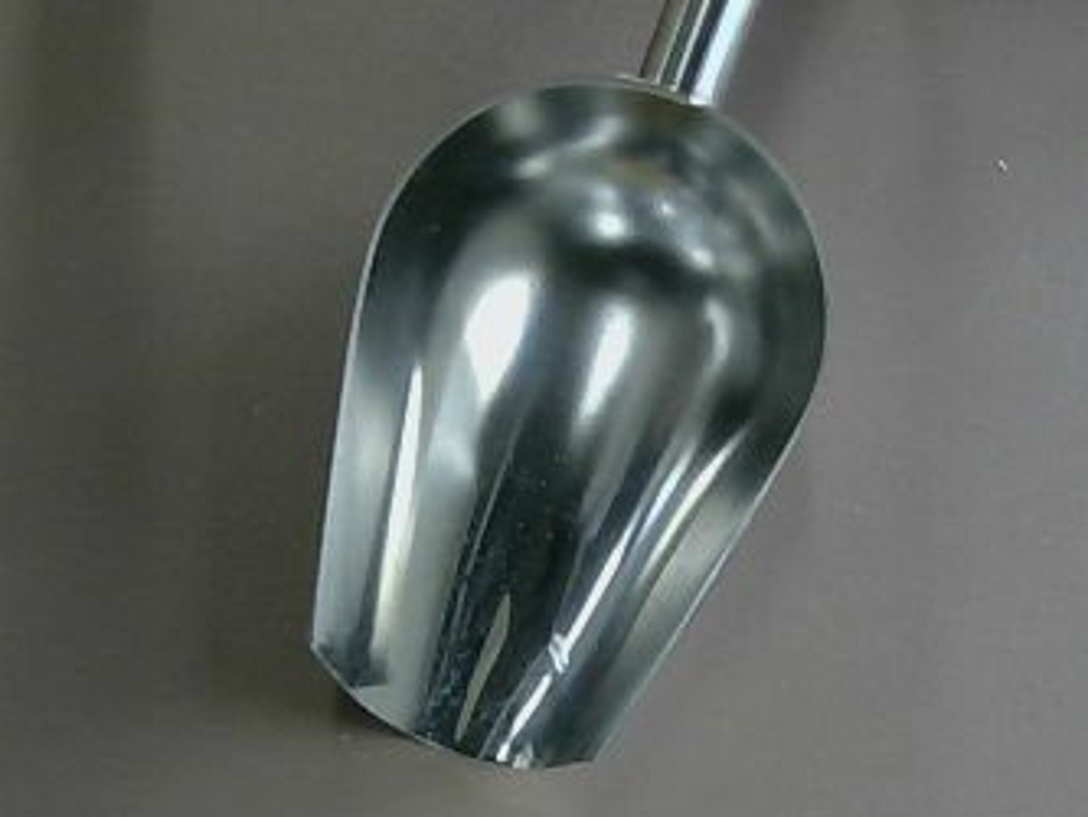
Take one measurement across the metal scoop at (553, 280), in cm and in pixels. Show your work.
True size ≈ 9.4 cm
Edge pixels: (376, 240), (822, 342)
Apparent size = √((822 − 376)² + (342 − 240)²) = 458 px
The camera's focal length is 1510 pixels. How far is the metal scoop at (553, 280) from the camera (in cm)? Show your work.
Depth = focal length × true size / apparent size = 1510 × 9.4 / 458 = 31.0 cm
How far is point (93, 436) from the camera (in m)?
0.35
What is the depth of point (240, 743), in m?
0.34
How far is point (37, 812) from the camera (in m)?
0.34
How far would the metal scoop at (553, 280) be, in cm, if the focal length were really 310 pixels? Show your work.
Depth = focal length × true size / apparent size = 310 × 9.4 / 458 = 6.4 cm
